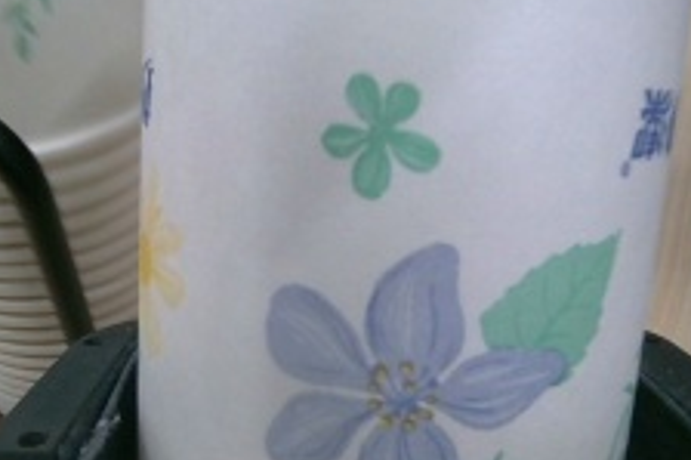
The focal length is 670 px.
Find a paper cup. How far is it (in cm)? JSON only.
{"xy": [414, 103], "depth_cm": 4.8}
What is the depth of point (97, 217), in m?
0.13
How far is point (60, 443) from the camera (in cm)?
6.4
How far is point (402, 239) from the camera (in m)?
0.05
